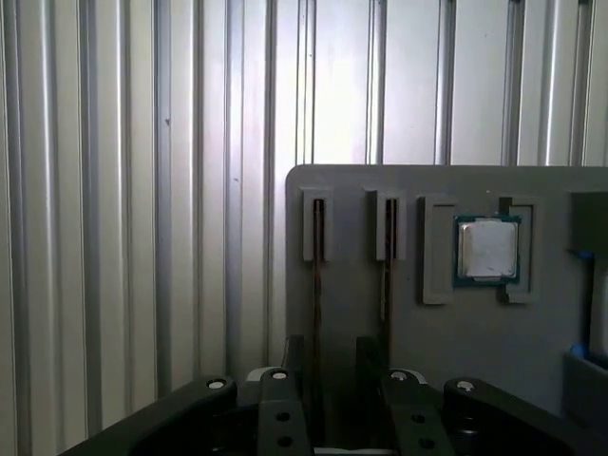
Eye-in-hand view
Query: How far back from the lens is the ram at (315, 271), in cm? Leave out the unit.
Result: 20.0
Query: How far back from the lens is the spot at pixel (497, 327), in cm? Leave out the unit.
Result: 21.1
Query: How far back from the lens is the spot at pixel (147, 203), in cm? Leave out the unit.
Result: 20.8
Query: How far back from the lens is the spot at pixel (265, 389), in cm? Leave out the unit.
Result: 10.0
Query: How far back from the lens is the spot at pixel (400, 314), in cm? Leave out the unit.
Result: 20.8
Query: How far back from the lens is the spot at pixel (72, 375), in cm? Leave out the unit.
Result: 21.2
